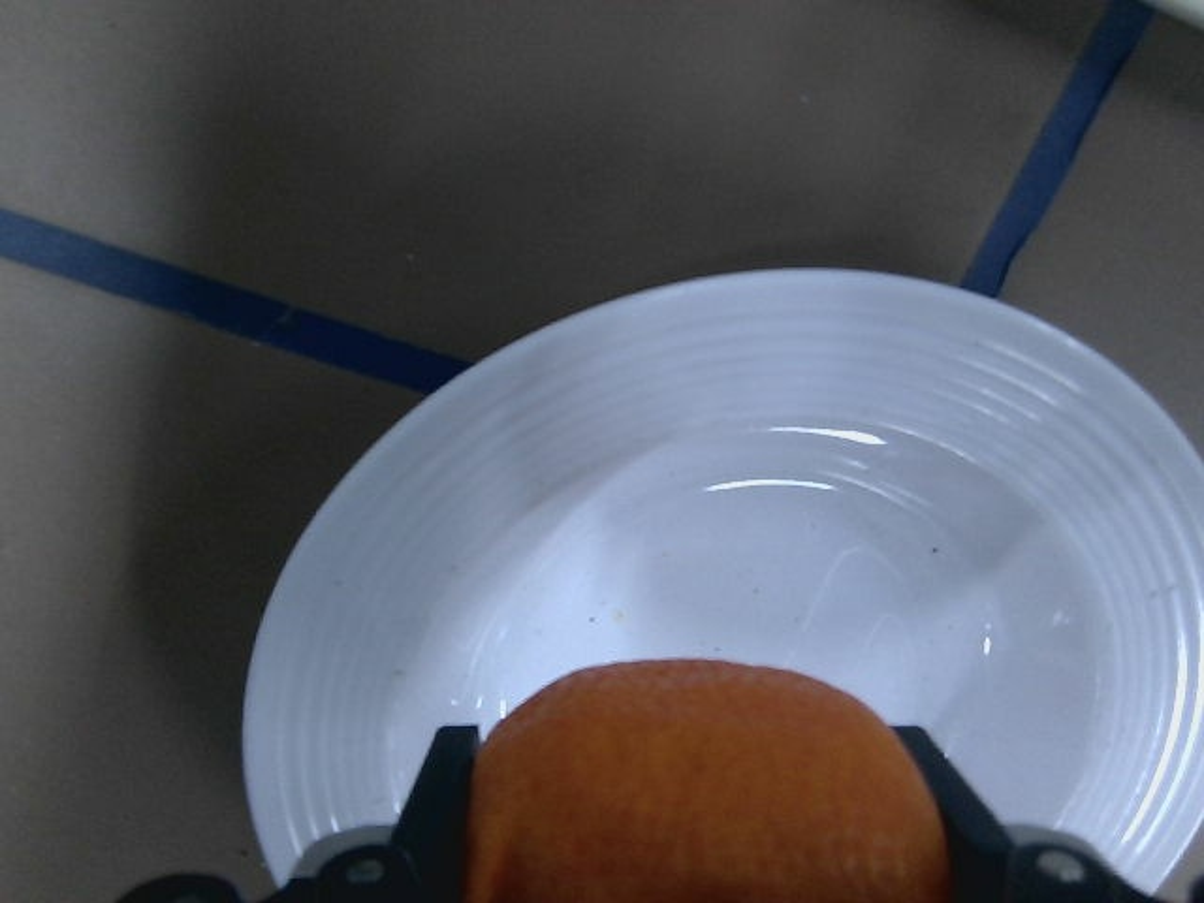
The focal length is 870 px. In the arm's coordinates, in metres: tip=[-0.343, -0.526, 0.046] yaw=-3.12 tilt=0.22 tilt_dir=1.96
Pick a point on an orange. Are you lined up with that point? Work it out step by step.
Orange: pixel (646, 781)
Spot straight below the gripper: (644, 636)
Gap right in the image ≈ -0.008 m
Gap up in the image ≈ 0.016 m (as if seen from straight overhead; perspective puts the point's pixel below the landing spot)
Image right, in the arm's axes = (cos(yaw), sin(yaw)) = (cos(-3.12), sin(-3.12)) = (-1.000, -0.022)
Image up, in the arm's axes = (-sin(yaw), cos(yaw)) = (0.022, -1.000)
Move = gap right × image right + gap up × image up = -0.008 × (-1.000, -0.022) + 0.016 × (0.022, -1.000) = (0.008, -0.016) m
Goal = tip + move = (-0.343, -0.526) + (0.008, -0.016) = (-0.335, -0.542) m
Distance to move = √(0.008² + (-0.016)²) = 0.018 m
Lined up (within 0.02 m)? 0.018 < 0.02, so yes
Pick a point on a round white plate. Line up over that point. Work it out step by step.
Round white plate: pixel (875, 484)
Spot straight below the gripper: (644, 636)
Gap right in the image ≈ 0.050 m
Gap up in the image ≈ 0.038 m
Image right, in the arm's axes = (cos(yaw), sin(yaw)) = (cos(-3.12), sin(-3.12)) = (-1.000, -0.022)
Image up, in the arm's axes = (-sin(yaw), cos(yaw)) = (0.022, -1.000)
Move = gap right × image right + gap up × image up = 0.050 × (-1.000, -0.022) + 0.038 × (0.022, -1.000) = (-0.049, -0.039) m
Goal = tip + move = (-0.343, -0.526) + (-0.049, -0.039) = (-0.392, -0.565) m
Distance to move = √((-0.049)² + (-0.039)²) = 0.063 m
Lined up to begin with (within 0.02 m)? 0.063 ≥ 0.02, so no
